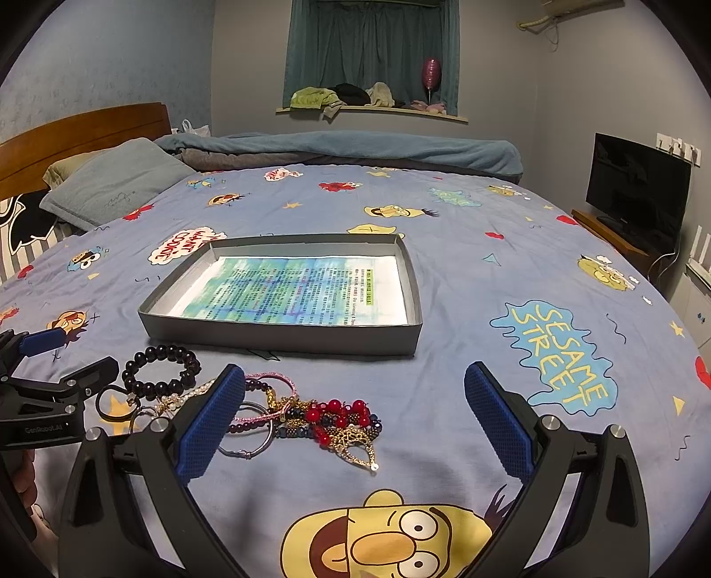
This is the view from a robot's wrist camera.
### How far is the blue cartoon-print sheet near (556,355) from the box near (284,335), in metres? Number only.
0.269

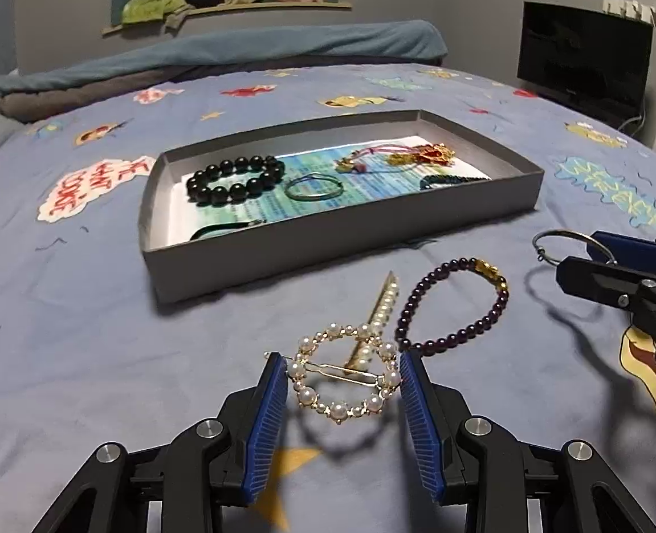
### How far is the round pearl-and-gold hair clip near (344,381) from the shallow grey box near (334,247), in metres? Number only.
0.089

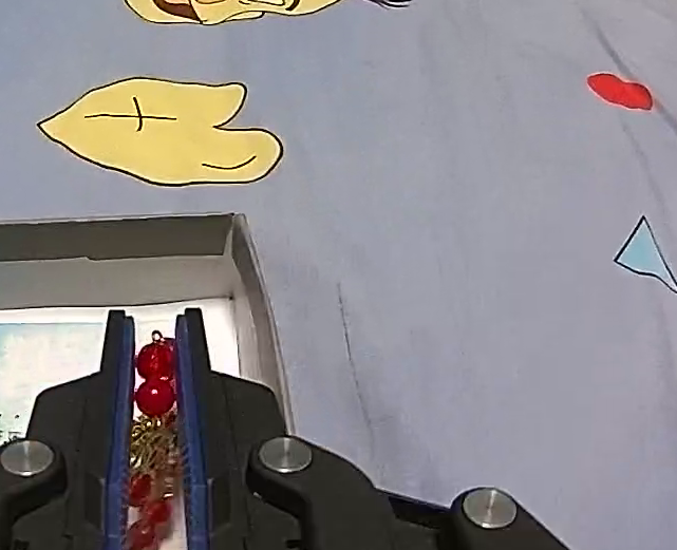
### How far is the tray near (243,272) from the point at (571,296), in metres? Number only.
0.116

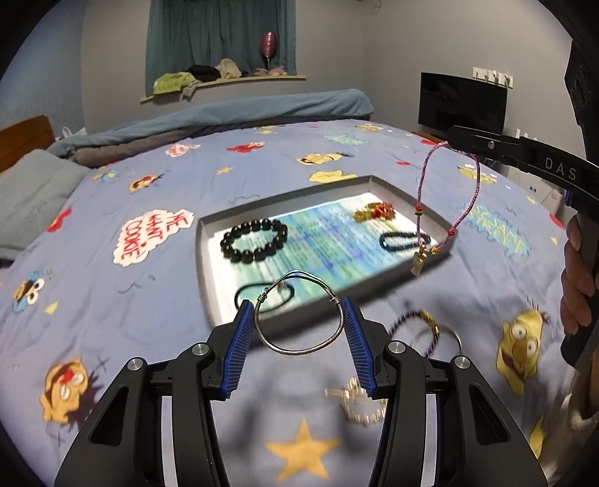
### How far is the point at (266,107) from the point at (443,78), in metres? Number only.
1.252

